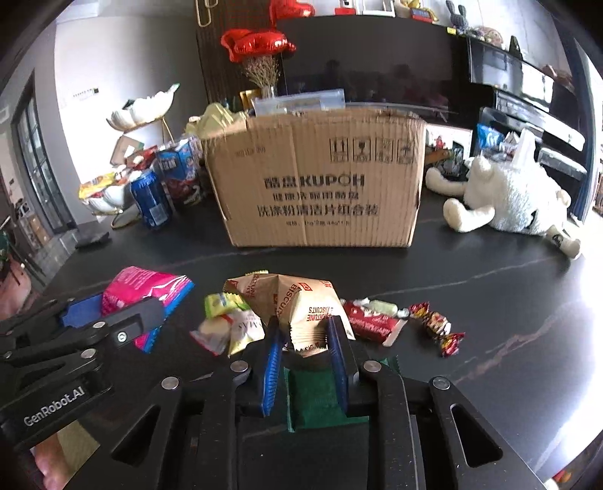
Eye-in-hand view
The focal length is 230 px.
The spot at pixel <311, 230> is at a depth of 0.27 metres.
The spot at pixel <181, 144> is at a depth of 0.36 metres.
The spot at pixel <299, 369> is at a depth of 0.18 metres.
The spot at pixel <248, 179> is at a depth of 0.23 metres.
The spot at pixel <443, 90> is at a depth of 1.09 metres.
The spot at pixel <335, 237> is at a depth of 0.27 metres.
